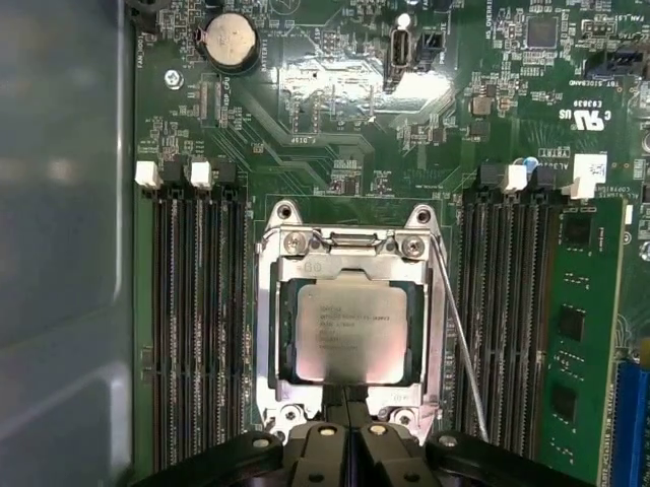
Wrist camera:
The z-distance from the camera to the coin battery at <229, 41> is 15.5 cm.
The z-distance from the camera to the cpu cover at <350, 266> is 15.7 cm.
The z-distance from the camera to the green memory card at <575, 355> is 14.3 cm.
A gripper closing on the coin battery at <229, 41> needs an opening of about 2.4 cm.
